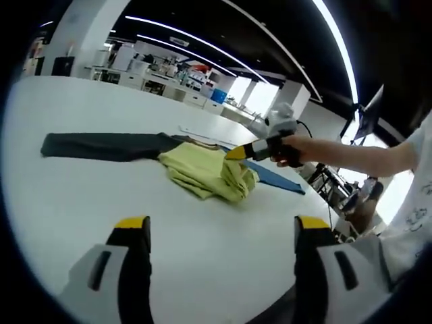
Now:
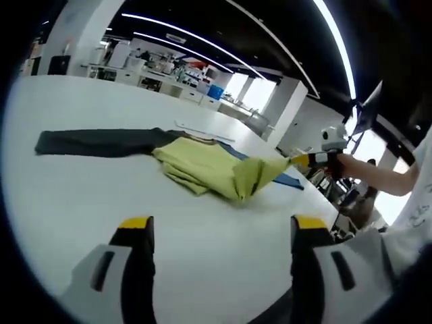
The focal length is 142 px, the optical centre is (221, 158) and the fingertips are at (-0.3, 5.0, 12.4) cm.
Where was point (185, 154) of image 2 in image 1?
[189, 159]
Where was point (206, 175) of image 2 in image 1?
[209, 180]
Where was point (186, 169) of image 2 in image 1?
[191, 173]
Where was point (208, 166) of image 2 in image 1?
[212, 171]
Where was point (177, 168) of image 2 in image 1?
[182, 173]
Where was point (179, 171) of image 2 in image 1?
[184, 175]
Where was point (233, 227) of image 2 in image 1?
[235, 229]
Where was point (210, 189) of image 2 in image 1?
[215, 193]
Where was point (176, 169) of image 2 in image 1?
[181, 174]
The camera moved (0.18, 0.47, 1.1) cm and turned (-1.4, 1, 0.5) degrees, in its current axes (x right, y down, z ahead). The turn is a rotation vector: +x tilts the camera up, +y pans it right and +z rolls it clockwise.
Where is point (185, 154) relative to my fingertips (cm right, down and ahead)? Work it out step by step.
Same point in image 1: (189, 159)
Lens distortion: small
Corrected for the turn = (189, 159) rotated by (1.4, -1, -0.5) degrees = (186, 156)
Disparity in y = 156 - 154 = 2 px, too small to triangulate
Estimated depth: about 36.3 cm
Right of the camera: about -9.4 cm
Down from the camera: about -1.2 cm
From the fingertips = (right, down, depth) - fingertips = (-9.4, -1.2, 36.3) - (-0.3, 5.0, 12.4) = (-9.1, -6.2, 23.9) cm
Is that point where the fingertips would close? no
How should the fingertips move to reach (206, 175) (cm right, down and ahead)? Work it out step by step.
Same point in image 1: (209, 180)
Lens distortion: small
Corrected for the turn = (209, 180) rotated by (1.4, -1, -0.5) degrees = (207, 177)
Disparity in y = 177 - 175 = 2 px, too small to triangulate
Estimated depth: about 29.9 cm
Right of the camera = (x - centre x) * depth / focal length = (206 - 221) * 29.9 / 142 = -3.2 cm
Down from the camera = (y - centre y) * depth / focal length = (175 - 158) * 29.9 / 142 = 3.6 cm
From the fingertips = (right, down, depth) - fingertips = (-3.2, 3.6, 29.9) - (-0.3, 5.0, 12.4) = (-2.9, -1.4, 17.5) cm
Is that point where the fingertips would close? no
